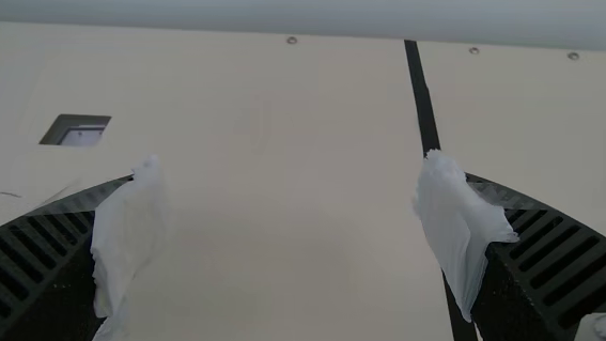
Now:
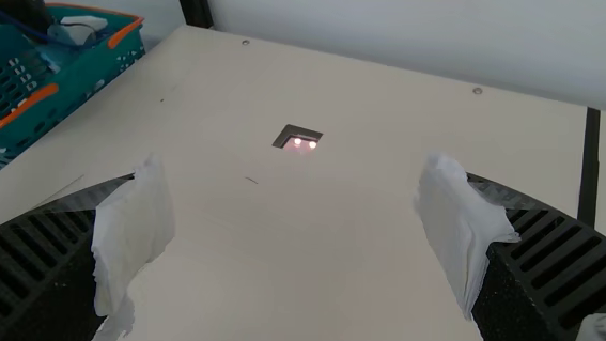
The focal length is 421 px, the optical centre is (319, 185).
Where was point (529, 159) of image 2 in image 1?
[360, 101]
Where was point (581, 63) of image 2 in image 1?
out of view
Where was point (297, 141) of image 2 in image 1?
[79, 133]
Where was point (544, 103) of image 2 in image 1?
[362, 44]
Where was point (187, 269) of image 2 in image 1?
out of view
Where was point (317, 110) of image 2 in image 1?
[102, 92]
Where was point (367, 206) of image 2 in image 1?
[182, 192]
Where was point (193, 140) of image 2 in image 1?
out of view
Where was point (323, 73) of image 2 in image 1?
[104, 49]
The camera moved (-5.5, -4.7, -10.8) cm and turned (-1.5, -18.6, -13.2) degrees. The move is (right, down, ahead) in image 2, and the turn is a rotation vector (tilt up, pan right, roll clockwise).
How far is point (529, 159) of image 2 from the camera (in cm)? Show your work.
Same point in image 1: (360, 101)
Lens distortion: small
With the camera's turn undone = (360, 101) rotated by (1.5, 18.6, 13.2) degrees = (530, 110)
Shift in y = 110 − 159 = -49 px
Pixels from centre = 110 − 185 = -75 px
Depth = (focal length × move down − pixels from centre × move ahead) / shift = (421 × (-4.7) − (-75) × (-10.8)) / (-49) = (-1978.7 − 810) / (-49) = -2788.7 / (-49) = 56.9 cm
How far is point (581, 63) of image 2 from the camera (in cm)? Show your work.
Same point in image 1: out of view, so can't triangulate
Estimated depth ≈ 63.1 cm
